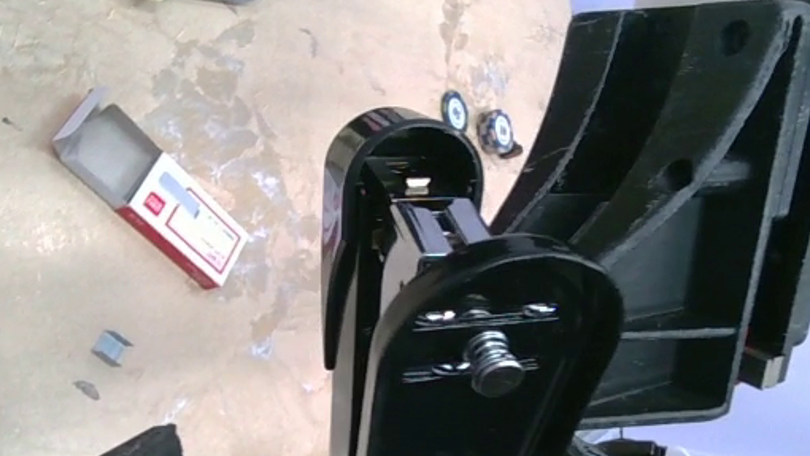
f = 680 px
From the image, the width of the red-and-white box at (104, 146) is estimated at 1.6 inches.
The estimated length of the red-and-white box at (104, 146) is 4.3 inches.
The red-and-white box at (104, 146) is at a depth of 12.8 inches.
